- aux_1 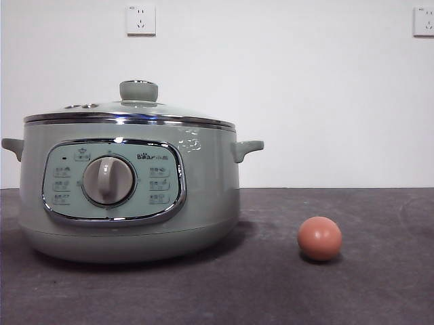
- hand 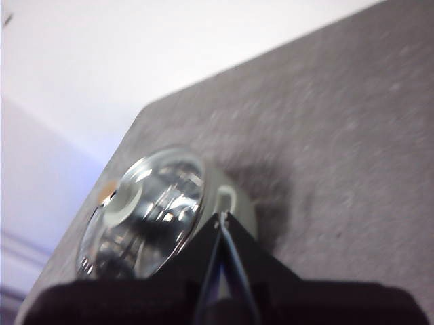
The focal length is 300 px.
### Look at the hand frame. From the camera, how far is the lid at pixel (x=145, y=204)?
About 49.4 cm.

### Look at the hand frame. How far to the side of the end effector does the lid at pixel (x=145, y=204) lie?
Left: 12.2 cm.

